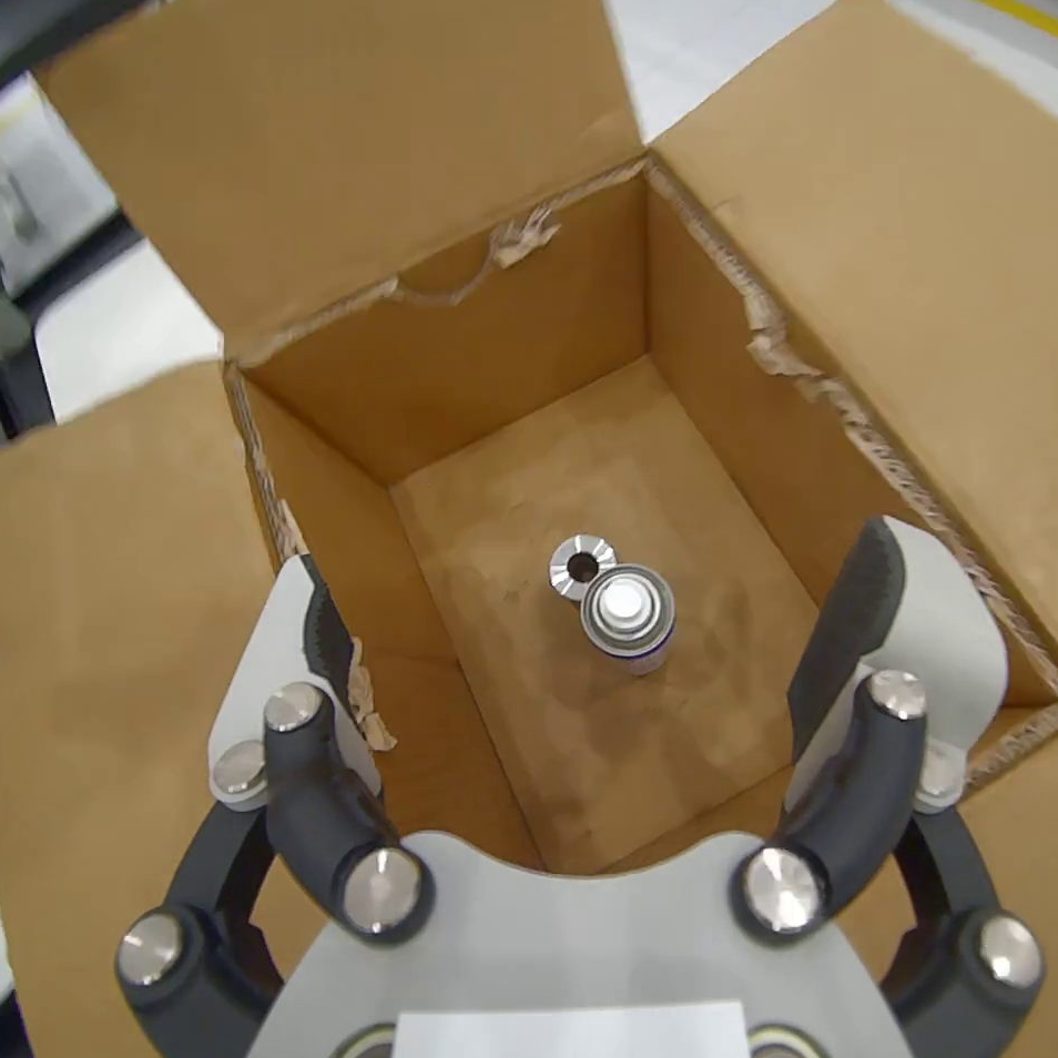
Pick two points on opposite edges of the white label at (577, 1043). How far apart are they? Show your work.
Real size ~ 3.4 cm
Endpoints: (394, 1043), (748, 1043)
Size in the image = 748 - 394 = 354 px
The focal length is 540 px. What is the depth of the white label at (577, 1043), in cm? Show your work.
Distance = focal length * real size / size in the image = 540 * 3.4 / 354 = 5.2 cm
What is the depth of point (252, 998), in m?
0.064
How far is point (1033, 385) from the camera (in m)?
0.182
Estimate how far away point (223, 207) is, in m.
0.221
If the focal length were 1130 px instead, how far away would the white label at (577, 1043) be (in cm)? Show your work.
Distance = focal length * real size / size in the image = 1130 * 3.4 / 354 = 10.9 cm
